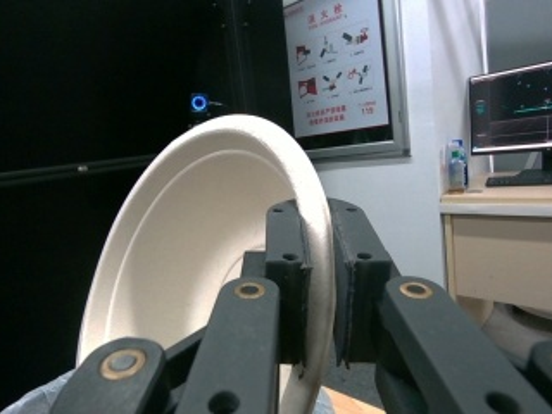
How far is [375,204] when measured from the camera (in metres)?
1.642

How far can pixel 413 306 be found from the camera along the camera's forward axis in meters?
0.065

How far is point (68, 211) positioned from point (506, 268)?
1555 millimetres

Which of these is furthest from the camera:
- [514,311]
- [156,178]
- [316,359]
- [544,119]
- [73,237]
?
[514,311]

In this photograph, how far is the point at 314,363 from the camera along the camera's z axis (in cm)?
8.6

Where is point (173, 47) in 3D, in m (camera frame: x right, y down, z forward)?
(-0.399, -0.622, 1.458)

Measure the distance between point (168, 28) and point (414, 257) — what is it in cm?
136.0

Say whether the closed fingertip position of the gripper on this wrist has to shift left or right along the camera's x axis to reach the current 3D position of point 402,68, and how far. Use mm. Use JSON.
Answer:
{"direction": "right", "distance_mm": 469}

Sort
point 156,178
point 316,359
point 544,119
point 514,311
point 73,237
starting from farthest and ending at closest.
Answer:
1. point 514,311
2. point 544,119
3. point 73,237
4. point 156,178
5. point 316,359

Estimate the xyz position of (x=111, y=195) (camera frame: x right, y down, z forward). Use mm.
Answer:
(-583, -40, 1333)

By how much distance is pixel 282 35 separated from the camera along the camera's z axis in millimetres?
1515

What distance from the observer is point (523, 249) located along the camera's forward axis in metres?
1.311

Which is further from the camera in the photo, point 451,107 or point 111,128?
point 451,107

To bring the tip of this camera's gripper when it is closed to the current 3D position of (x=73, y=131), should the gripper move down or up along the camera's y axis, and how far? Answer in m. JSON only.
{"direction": "up", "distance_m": 0.252}

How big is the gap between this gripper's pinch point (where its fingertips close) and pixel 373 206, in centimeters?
159.6

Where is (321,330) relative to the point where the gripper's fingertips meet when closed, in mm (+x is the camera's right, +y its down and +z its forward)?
(0, 22, -26)

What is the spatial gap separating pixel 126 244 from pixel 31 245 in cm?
118.4

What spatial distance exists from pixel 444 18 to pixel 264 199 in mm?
1577

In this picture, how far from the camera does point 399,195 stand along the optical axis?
1.559m

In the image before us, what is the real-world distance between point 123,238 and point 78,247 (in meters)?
1.224

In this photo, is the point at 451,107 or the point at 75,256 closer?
the point at 75,256

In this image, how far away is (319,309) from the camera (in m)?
0.087

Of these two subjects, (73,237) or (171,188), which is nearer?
(171,188)

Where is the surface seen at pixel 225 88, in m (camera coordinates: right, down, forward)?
(-0.216, -0.505, 1.603)

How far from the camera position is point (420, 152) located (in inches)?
57.36

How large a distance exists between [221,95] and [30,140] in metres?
0.741

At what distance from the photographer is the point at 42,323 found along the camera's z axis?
3.962 feet
